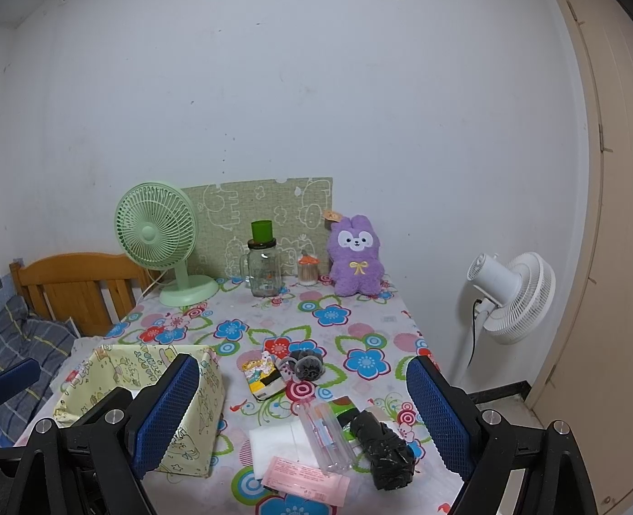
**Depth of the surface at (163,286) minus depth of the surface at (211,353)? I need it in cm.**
44.2 cm more distance.

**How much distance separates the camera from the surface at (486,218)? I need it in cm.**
Estimated at 79.3 cm.

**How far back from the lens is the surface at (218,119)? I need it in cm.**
68.8 cm.

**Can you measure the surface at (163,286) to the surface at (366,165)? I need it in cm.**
approx 70.8 cm

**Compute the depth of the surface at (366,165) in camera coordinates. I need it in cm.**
The surface at (366,165) sits about 74.5 cm away.

